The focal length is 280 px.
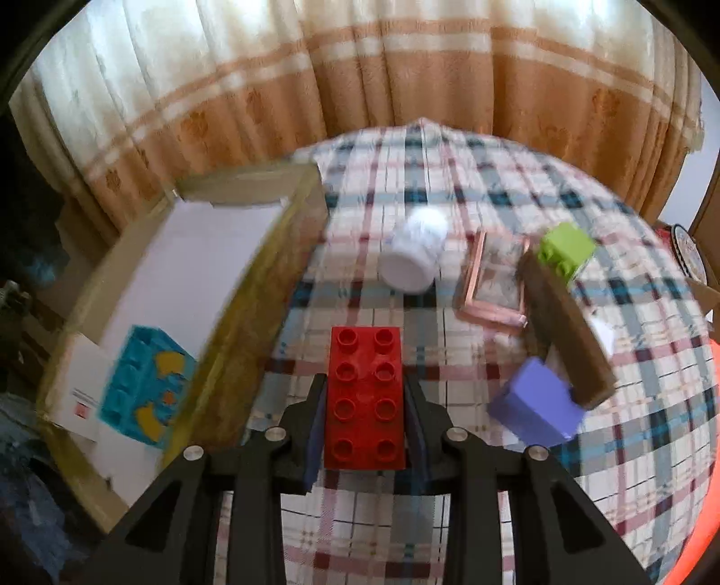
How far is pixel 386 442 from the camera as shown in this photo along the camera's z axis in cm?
9.7

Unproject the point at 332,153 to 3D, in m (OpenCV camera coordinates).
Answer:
(-0.036, -0.187, 0.291)

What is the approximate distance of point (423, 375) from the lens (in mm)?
145

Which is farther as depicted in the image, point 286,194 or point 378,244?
point 286,194

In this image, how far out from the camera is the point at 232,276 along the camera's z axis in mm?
194

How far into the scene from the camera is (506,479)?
2.41 inches

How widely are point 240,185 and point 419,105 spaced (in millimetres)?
364

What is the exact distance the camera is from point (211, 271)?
0.202 metres

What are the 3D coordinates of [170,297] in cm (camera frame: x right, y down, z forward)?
(-16.3, -1.1, 19.3)

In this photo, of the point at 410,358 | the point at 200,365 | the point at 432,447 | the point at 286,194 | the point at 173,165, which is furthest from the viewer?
the point at 173,165

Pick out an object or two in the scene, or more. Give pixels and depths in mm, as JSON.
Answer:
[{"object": "green brick", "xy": [566, 247], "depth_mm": 139}, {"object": "white bottle", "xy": [416, 254], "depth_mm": 149}, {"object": "pink-framed case", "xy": [495, 288], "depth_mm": 149}, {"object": "purple brick", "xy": [537, 405], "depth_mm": 89}, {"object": "checked tablecloth", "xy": [495, 180], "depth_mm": 230}, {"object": "red toy brick", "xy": [366, 398], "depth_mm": 104}]

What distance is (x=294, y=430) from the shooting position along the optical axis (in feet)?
0.267

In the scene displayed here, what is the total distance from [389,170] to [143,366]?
268 mm

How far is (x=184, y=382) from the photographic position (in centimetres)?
13.8

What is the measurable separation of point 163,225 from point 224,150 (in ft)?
1.473

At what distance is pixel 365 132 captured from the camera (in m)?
0.316

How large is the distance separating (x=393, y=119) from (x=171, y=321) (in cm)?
49.1

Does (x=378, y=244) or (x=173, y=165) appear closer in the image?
(x=378, y=244)
